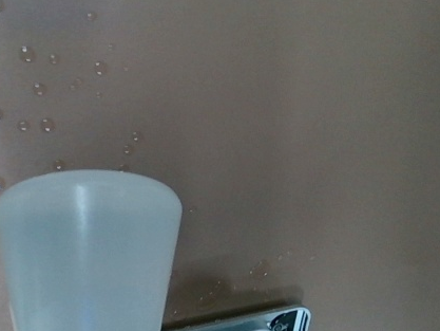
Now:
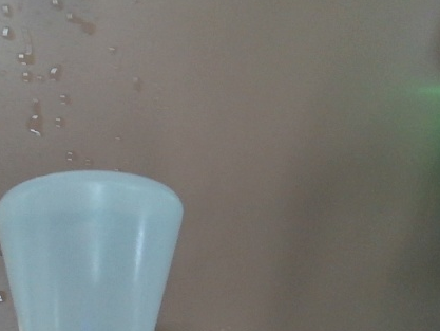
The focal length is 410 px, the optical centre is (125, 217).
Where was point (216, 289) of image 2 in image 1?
[267, 208]
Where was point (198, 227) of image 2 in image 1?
[231, 129]
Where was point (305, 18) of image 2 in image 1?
out of view
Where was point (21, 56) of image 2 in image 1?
out of view
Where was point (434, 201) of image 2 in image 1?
out of view
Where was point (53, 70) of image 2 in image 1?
out of view
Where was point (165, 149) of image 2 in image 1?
[163, 20]
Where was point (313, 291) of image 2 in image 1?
[406, 194]
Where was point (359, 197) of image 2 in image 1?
out of view
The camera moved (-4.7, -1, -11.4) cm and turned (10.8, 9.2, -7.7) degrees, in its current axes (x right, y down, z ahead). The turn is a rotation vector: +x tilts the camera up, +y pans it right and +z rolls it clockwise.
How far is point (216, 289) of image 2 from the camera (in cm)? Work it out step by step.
Same point in image 1: (267, 208)
Lens distortion: small
With the camera's turn undone = (267, 208) rotated by (-10.8, -9.2, 7.7) degrees = (193, 299)
Shift in x = 193 - 216 = -23 px
Pixels from centre = 193 - 125 = 68 px
Depth = (focal length * move right - pixels from centre * move ahead) / shift = (410 * (-4.7) - 68 * (-11.4)) / (-23) = (-1927 - (-775.2)) / (-23) = -1151.8 / (-23) = 50.1 cm
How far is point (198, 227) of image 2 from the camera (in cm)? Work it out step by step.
Same point in image 1: (231, 129)
Lens distortion: small
With the camera's turn undone = (231, 129) rotated by (-10.8, -9.2, 7.7) degrees = (167, 219)
Shift in x = 167 - 198 = -31 px
Pixels from centre = 167 - 125 = 42 px
Depth = (focal length * move right - pixels from centre * move ahead) / shift = (410 * (-4.7) - 42 * (-11.4)) / (-31) = (-1927 - (-478.8)) / (-31) = -1448.2 / (-31) = 46.7 cm
